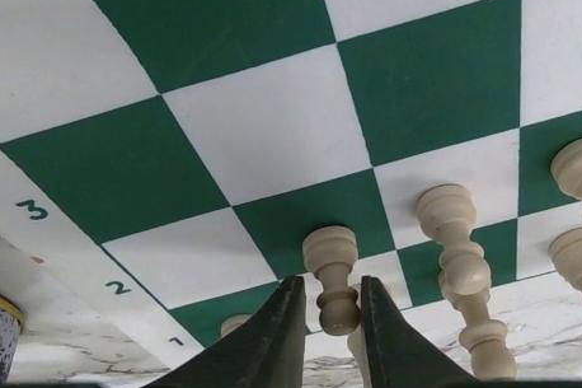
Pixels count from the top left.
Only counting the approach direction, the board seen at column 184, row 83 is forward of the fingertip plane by 0.9 centimetres.
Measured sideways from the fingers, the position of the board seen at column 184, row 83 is 2.7 centimetres to the left.
